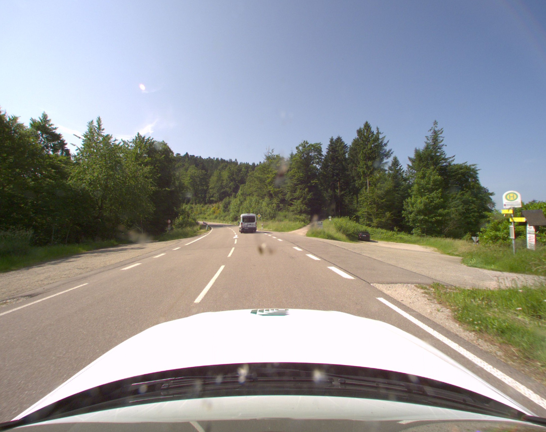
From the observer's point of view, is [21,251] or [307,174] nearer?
[21,251]

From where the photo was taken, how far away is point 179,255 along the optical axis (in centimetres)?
1137

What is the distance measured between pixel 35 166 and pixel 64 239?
8.22m

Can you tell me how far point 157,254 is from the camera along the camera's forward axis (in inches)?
485

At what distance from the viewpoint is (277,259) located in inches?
358

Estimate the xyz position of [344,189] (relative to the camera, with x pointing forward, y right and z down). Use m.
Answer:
(78.26, 23.49, -8.74)

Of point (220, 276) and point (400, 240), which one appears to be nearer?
point (220, 276)

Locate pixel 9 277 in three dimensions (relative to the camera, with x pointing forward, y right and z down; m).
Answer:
(8.86, -10.41, 2.37)

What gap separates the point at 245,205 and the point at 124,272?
204 feet

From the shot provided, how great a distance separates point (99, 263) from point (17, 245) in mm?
8171

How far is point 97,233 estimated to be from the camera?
28747 millimetres

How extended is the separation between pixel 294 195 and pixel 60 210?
46.9 metres

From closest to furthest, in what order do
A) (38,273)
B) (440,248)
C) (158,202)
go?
(38,273)
(440,248)
(158,202)

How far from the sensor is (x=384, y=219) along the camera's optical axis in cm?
4795

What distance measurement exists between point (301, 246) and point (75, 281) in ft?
33.8

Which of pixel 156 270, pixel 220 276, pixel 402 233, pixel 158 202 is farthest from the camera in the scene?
pixel 158 202

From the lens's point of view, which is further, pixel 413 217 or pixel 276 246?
pixel 413 217

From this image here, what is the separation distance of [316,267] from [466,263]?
25.5 feet

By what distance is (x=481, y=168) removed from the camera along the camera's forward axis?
5785 cm

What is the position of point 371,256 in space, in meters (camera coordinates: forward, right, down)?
(10.70, 4.47, 1.83)

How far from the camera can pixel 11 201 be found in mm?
21806

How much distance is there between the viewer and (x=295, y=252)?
11.3 meters

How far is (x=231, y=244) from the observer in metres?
15.9
